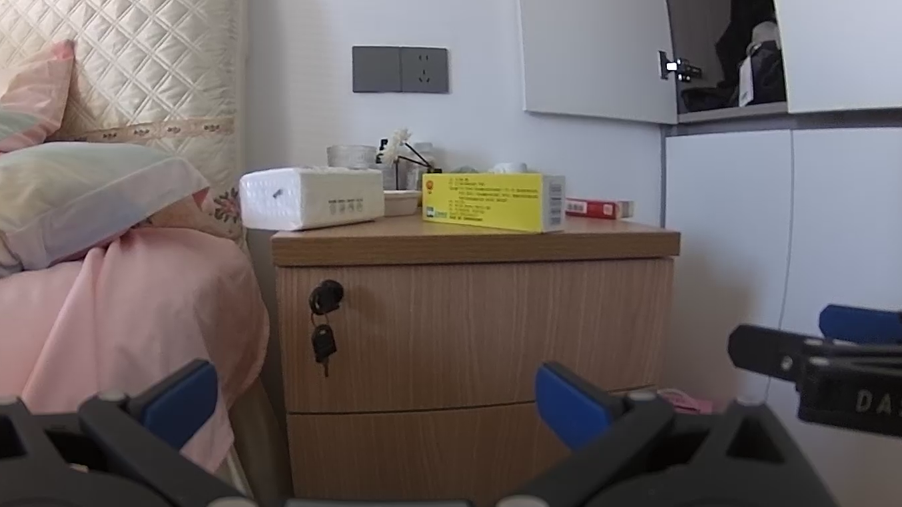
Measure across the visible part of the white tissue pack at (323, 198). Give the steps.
Real size ≈ 15.7 cm
Endpoints: (240, 198), (384, 198)
Apparent size = 384 - 240 = 144 px
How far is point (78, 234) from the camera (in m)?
0.393
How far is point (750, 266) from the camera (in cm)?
65.8
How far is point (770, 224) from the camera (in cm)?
60.7
